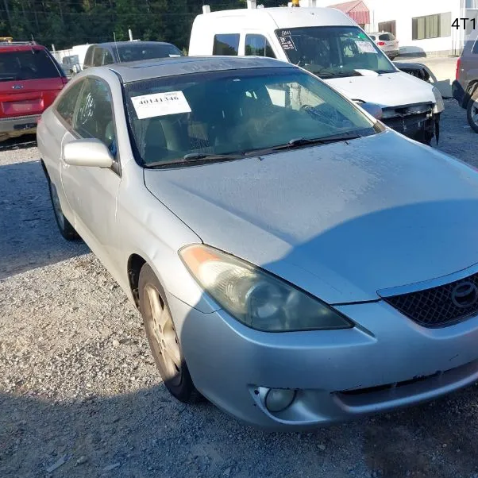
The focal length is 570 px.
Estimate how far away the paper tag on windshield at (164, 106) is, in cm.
342.0
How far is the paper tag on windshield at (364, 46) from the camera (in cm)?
821.9
